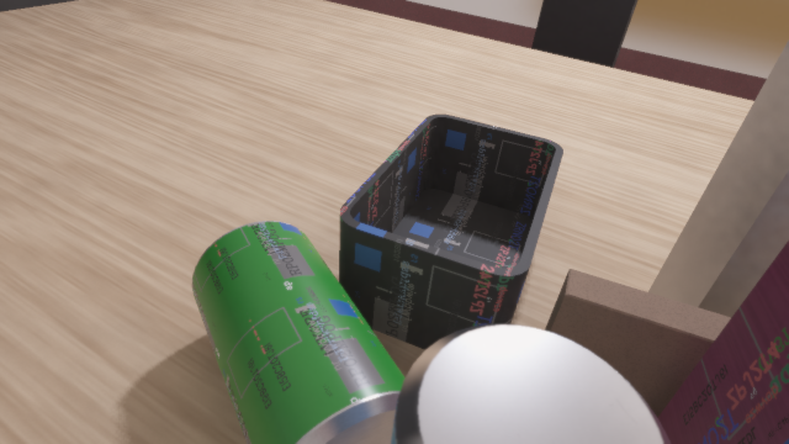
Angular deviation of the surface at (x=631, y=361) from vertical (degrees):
0 degrees
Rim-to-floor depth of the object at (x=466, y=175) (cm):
6.3 cm
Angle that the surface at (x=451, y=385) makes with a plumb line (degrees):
90 degrees
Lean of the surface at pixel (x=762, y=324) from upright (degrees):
0 degrees
